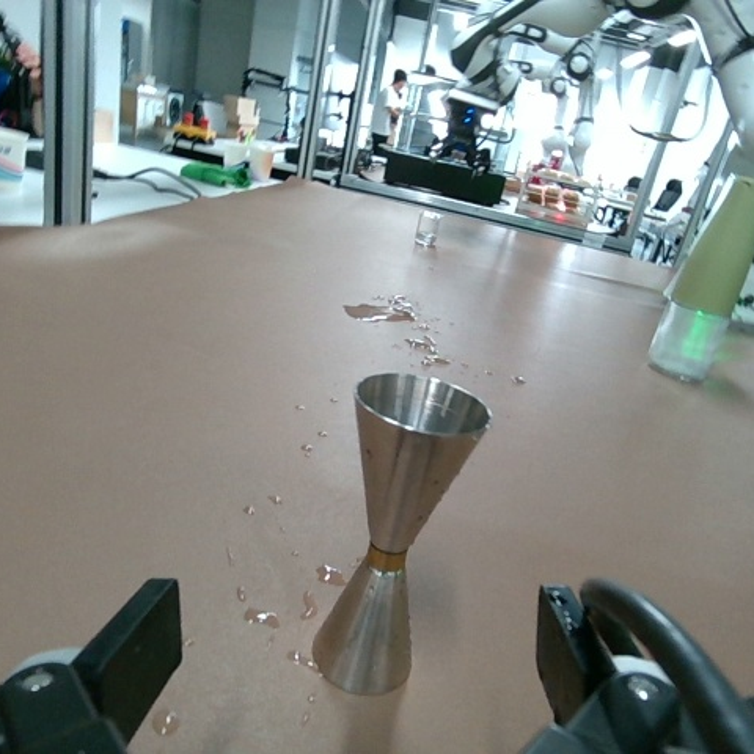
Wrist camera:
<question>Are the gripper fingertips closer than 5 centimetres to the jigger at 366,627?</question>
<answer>no</answer>
